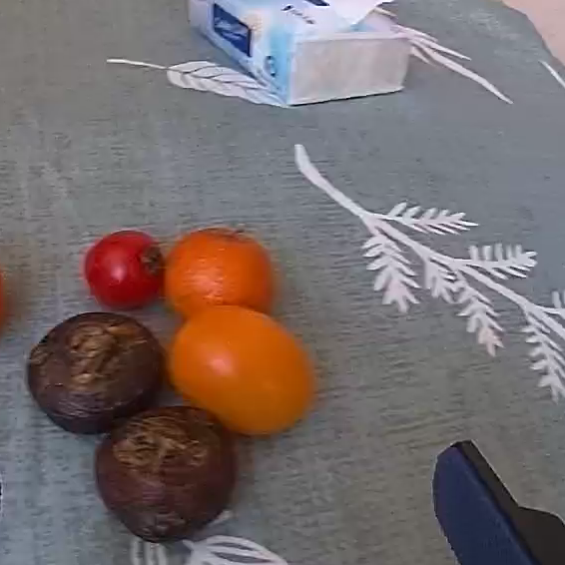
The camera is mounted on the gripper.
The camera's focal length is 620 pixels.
**Question:** Hmm, which would you say is smaller in real life, the tissue box at (259, 14) or the oval orange fruit at (236, 365)?
**Answer:** the oval orange fruit

**Question:** i need to know: does the tissue box at (259, 14) go farther from the camera or closer to the camera when it's moved to the small brown kiwi-like fruit at (164, 469)?
**Answer:** closer

**Question:** In terms of distance from the camera, is the oval orange fruit at (236, 365) closer or farther than the tissue box at (259, 14)?
**Answer:** closer

**Question:** To reach the small brown kiwi-like fruit at (164, 469), which way would the tissue box at (259, 14) need to slide across the image, right or left?
**Answer:** left

**Question:** Picture-wise, does getting the small brown kiwi-like fruit at (164, 469) to the tissue box at (259, 14) require moving it down or up?
**Answer:** up

